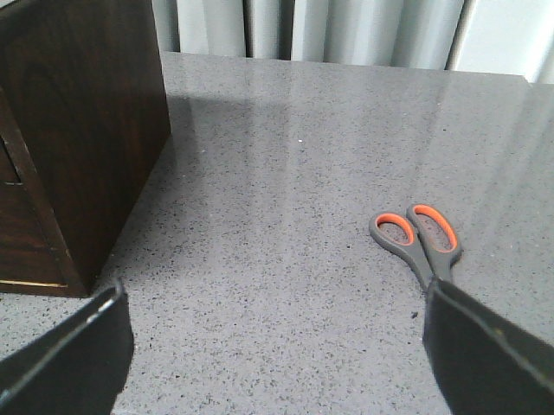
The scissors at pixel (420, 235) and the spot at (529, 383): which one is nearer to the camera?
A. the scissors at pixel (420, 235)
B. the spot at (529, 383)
B
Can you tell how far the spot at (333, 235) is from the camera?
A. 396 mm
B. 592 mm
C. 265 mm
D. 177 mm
A
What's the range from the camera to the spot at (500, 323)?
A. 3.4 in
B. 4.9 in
A
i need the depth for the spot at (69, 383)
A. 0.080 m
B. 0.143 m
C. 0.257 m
A
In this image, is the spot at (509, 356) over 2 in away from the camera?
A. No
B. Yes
B
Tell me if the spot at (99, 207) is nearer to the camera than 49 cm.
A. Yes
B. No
A
